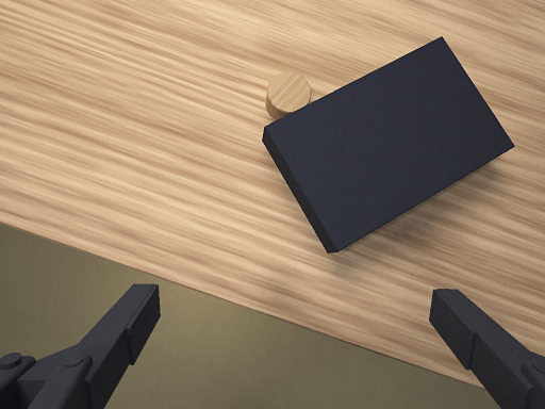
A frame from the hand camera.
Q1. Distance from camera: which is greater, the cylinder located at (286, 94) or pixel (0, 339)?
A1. Pixel (0, 339) is more distant.

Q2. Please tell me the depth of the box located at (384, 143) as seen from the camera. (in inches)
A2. Somewhere near 12.5 inches.

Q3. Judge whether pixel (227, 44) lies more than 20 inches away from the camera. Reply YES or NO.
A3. NO

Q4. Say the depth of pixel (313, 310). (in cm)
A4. That's 32.3 centimeters.

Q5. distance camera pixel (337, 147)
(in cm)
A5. About 31.2 centimeters.

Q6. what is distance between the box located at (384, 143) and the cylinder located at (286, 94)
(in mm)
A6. They're about 97 millimeters apart.

